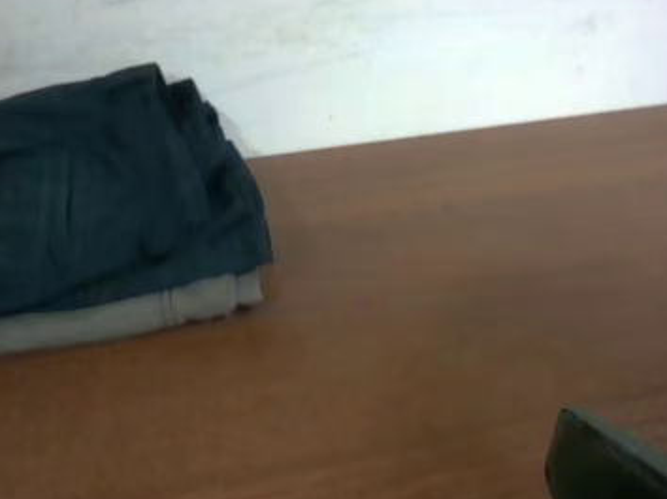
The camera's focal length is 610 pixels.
What's the forward offset of the black garment located at (81,191) from the fingertips along the tool axis?
Answer: About 33.8cm.
In the left-right direction, how far is the black garment located at (81,191) from the fingers?
Answer: Left: 12.7cm.
